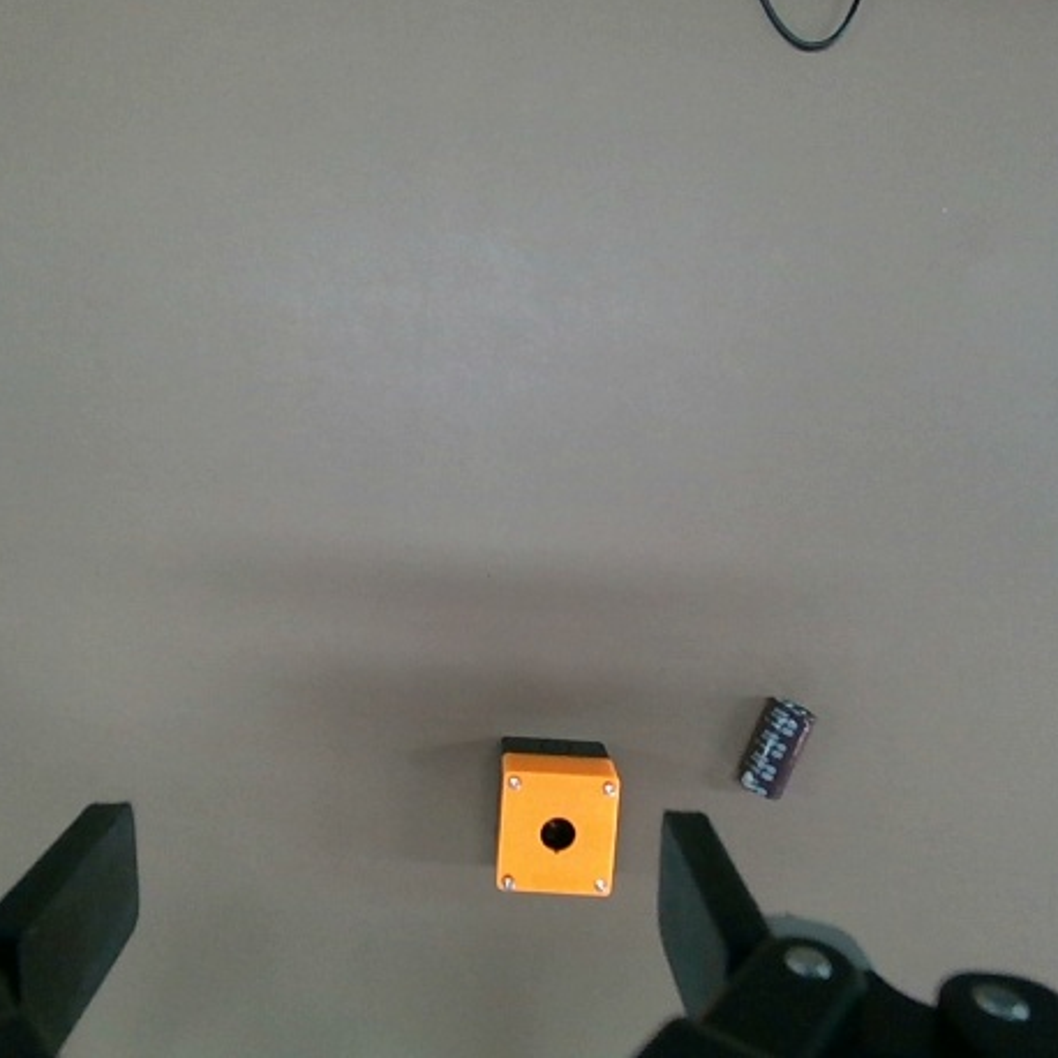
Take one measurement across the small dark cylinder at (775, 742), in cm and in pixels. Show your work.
Real span ≈ 6.6 cm
Edge pixels: (753, 793), (794, 702)
Apparent span = √((794 − 753)² + (793 − 702)²) = 100 px
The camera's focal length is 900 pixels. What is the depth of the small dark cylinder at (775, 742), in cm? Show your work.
Depth = focal length × real span / apparent span = 900 × 6.6 / 100 = 59.4 cm
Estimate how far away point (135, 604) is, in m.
0.604
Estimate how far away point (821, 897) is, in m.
0.621
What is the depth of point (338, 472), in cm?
59.4
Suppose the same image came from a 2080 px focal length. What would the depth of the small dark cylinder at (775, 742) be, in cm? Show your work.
Depth = focal length × real span / apparent span = 2080 × 6.6 / 100 = 137.3 cm
